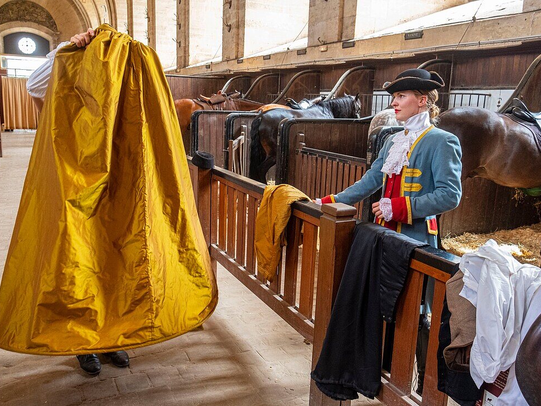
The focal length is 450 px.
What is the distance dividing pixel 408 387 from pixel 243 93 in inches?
442

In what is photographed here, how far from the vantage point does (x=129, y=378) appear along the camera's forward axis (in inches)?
91.3

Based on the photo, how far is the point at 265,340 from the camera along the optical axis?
2.79 m

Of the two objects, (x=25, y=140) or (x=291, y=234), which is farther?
(x=25, y=140)

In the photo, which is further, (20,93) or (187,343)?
(20,93)

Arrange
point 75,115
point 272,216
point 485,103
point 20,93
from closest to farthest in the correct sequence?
point 75,115
point 272,216
point 485,103
point 20,93

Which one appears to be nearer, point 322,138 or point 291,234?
point 291,234

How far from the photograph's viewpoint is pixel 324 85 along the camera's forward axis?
9.15m

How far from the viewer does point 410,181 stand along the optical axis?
1.95 m

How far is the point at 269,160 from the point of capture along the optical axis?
19.9 ft

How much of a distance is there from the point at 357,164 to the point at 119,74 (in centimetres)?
249

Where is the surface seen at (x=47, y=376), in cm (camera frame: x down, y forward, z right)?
(90, 231, -115)

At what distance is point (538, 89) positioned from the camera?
4.97m

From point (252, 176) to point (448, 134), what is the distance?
4403 millimetres

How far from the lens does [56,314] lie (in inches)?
66.7

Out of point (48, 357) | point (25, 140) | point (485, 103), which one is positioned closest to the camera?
point (48, 357)

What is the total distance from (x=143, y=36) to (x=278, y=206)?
73.7 ft

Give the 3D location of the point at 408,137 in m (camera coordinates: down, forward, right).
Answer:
(-0.29, 1.95, 0.60)

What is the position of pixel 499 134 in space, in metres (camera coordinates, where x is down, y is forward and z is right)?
(-0.61, 4.02, 2.07)

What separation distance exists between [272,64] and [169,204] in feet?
30.2

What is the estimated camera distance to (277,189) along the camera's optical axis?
2.18m

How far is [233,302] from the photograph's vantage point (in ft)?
11.0

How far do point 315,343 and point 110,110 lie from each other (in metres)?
1.28
